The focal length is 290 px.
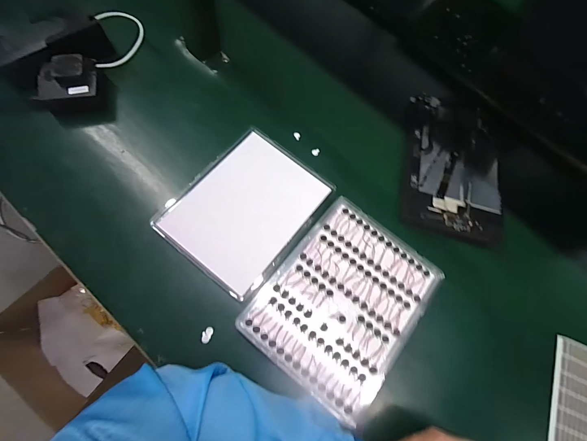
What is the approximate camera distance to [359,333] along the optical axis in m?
0.349

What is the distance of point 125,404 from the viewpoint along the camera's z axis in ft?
0.895

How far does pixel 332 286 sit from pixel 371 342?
7.8 centimetres

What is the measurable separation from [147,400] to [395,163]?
0.442 meters

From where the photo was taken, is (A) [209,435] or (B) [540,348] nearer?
(A) [209,435]

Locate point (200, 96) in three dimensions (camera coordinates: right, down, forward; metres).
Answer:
(-0.160, -0.213, 0.503)

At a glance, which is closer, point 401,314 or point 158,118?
point 401,314

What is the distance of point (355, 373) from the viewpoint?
331mm

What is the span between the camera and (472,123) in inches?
19.98

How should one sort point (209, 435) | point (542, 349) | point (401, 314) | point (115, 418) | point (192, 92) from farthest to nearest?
point (192, 92), point (542, 349), point (401, 314), point (209, 435), point (115, 418)

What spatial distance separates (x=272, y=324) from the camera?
344 millimetres

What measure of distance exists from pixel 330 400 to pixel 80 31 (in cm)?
66.6

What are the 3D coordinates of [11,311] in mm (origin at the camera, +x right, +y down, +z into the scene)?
(-672, 217, 698)

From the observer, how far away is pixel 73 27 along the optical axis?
1.563 feet

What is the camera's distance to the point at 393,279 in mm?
374

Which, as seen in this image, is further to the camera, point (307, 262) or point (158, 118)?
point (158, 118)

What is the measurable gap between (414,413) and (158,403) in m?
0.293

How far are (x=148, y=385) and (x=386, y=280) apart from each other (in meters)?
0.286

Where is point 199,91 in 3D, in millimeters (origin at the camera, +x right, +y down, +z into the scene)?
(-162, -221, 505)

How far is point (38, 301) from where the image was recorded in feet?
2.489

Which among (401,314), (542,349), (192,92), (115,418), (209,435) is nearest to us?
(115,418)

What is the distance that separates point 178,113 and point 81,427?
1.394 feet

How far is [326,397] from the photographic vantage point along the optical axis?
1.053ft
